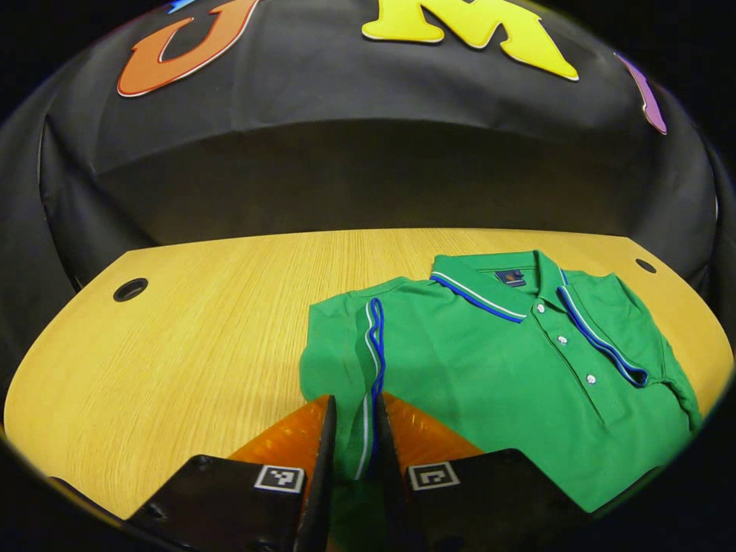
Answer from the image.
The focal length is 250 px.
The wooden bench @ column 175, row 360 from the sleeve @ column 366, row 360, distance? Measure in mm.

~152 millimetres

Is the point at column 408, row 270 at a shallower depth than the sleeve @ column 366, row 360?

no

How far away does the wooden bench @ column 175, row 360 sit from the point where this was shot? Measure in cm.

~14.0 centimetres

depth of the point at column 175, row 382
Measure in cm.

~12.5 centimetres

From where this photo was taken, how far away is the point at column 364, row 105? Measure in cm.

~19.8 centimetres

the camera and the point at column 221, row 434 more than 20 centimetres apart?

no

